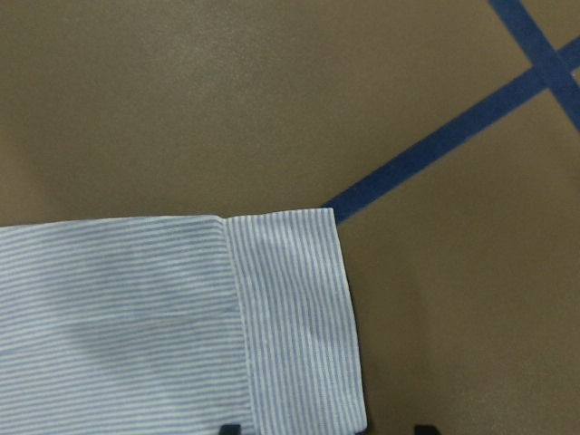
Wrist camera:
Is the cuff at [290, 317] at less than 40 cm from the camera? Yes
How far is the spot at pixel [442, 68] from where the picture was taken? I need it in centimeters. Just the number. 16.5
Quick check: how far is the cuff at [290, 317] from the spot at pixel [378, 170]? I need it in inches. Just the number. 2.7
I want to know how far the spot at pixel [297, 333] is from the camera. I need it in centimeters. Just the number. 16.5
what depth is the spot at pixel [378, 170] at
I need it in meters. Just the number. 0.166
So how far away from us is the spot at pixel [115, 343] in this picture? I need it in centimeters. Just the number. 17.4
